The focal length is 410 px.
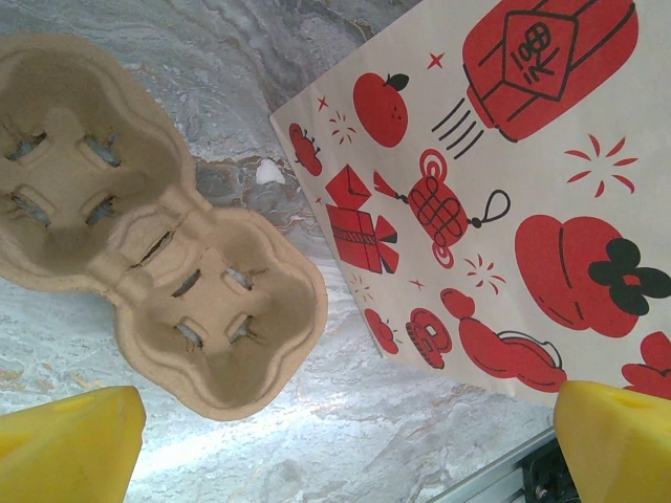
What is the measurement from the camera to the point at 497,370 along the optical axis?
22.9 cm

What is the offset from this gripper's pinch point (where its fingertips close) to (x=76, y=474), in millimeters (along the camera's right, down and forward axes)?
(-48, 4, -21)

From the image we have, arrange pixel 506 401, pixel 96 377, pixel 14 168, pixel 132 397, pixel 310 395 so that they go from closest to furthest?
pixel 132 397 → pixel 14 168 → pixel 96 377 → pixel 310 395 → pixel 506 401

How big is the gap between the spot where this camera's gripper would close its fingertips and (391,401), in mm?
268

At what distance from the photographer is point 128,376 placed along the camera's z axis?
0.239 meters

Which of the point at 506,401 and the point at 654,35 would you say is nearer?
the point at 654,35

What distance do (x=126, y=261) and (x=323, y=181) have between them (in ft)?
0.427

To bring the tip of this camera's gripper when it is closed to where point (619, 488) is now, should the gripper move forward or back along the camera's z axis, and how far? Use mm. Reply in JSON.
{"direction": "back", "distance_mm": 20}

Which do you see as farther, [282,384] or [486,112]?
[282,384]

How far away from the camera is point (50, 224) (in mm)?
216

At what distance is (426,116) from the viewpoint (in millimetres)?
186

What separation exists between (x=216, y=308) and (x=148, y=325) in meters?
0.048

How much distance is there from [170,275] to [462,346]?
0.555 feet

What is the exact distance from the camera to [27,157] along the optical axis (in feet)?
0.692

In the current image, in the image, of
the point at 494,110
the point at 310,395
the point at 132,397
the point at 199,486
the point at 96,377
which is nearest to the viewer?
the point at 132,397

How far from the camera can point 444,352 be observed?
0.263m

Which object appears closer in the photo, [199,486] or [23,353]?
[23,353]

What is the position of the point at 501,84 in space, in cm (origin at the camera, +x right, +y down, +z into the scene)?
(6.0, -6.3, 15.2)

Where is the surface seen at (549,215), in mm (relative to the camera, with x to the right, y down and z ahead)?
(81, -14, 159)

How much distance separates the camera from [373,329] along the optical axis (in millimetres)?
321

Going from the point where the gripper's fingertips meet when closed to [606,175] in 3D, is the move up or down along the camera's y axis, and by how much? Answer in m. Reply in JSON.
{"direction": "up", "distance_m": 0.061}

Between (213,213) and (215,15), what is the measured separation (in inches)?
5.81

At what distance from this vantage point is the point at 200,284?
257mm

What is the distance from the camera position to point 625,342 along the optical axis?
0.526 feet

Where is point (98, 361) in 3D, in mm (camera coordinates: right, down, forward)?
(-138, 62, 232)

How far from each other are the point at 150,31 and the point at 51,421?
0.253 metres

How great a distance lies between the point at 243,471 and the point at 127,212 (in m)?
0.186
